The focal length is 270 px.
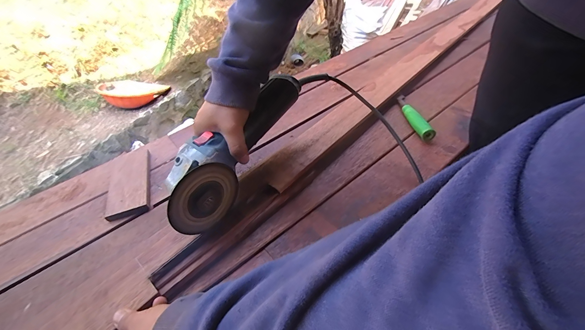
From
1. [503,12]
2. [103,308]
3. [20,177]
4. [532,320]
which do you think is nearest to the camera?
[532,320]

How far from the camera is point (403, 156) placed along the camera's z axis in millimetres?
497

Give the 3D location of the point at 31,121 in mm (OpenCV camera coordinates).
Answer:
(-1848, -305, 1925)

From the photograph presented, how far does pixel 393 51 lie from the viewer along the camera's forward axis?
826 mm

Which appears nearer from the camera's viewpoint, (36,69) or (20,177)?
(20,177)

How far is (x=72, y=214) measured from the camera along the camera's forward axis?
0.464m

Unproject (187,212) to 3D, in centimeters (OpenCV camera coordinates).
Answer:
(-13.4, 6.1, 34.6)

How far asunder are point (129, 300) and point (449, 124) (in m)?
0.614

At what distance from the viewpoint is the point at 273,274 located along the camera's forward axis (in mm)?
196

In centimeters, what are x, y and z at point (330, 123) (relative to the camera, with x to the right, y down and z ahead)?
(7.5, -8.2, 54.0)

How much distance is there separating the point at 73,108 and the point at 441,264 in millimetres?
2585

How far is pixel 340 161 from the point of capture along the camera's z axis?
0.503 meters

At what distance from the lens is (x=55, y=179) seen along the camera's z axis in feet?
5.191

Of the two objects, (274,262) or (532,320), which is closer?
(532,320)

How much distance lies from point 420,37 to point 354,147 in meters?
0.603

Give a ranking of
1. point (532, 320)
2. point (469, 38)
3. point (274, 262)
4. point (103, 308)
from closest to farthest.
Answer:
point (532, 320), point (274, 262), point (103, 308), point (469, 38)

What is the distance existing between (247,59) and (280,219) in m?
0.236

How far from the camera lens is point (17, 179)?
5.323ft

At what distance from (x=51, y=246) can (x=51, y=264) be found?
0.113ft

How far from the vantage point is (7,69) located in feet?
6.424

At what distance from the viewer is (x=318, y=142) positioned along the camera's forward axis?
1.637 feet

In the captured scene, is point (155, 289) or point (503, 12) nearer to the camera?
point (155, 289)

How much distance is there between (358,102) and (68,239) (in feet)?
1.885
